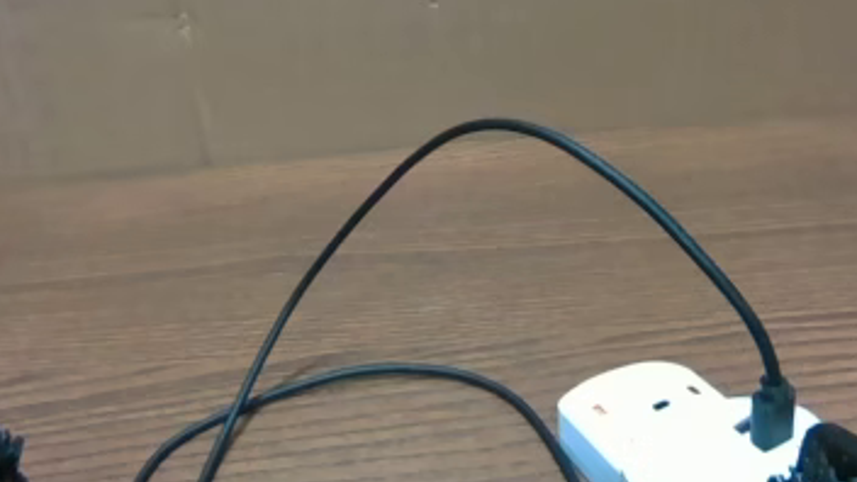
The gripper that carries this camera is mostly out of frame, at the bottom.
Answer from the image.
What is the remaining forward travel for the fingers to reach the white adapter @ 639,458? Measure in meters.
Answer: 0.132 m
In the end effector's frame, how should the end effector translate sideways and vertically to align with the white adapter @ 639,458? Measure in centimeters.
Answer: right 7.6 cm / down 12.8 cm
